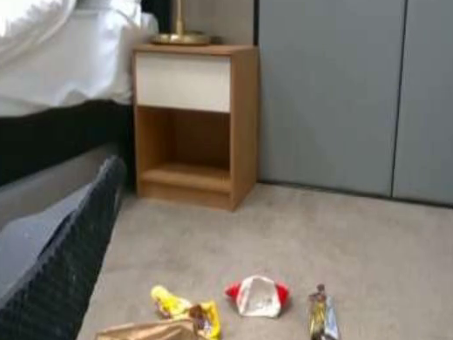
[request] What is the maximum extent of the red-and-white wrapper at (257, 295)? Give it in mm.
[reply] It's 147 millimeters long.
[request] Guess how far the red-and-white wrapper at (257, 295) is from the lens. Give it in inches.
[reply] 40.1 inches.
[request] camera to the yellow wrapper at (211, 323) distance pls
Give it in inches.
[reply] 37.5 inches or so.
